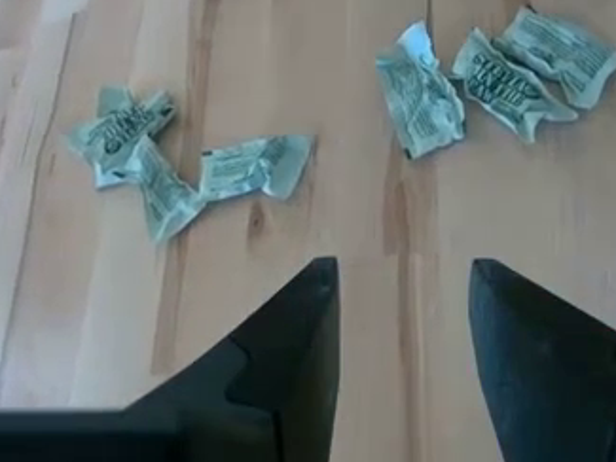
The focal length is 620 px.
Along the gripper's pointing direction, would the pale green packet @ (x=251, y=165) lie beyond a 30 centimeters advance? Return JSON.
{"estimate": false}
Along the gripper's pointing direction, would the green-white paper packet @ (x=417, y=89) lie beyond a 30 centimeters advance? Return JSON.
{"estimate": false}
How big is the sideways gap from the hand to the green-white paper packet @ (x=417, y=89), and which way in centimetres? Return JSON. Positive means right.
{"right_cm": 1.8}
Please check if the fingers are aligned to the pale green packet @ (x=251, y=165) within 2.9 centimeters. Return JSON.
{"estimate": false}
